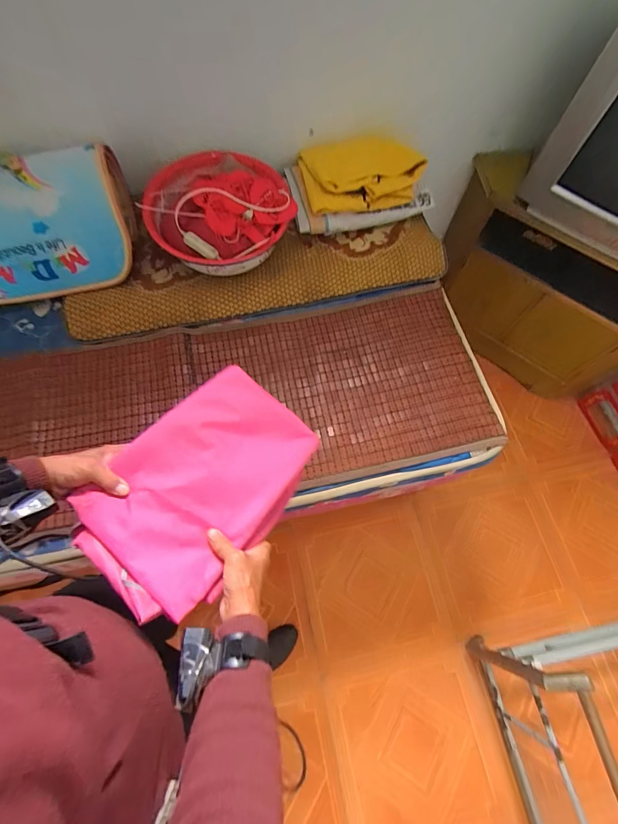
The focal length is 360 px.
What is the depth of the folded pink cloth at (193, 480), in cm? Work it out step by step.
Edge pixels: (112, 587), (297, 415)
True span: about 38.7 cm
Apparent span = sqrt((297 - 112)^2 + (587 - 415)^2) = 253 px
Distance from the camera = focal length * true span / apparent span = 360 * 38.7 / 253 = 55.1 cm
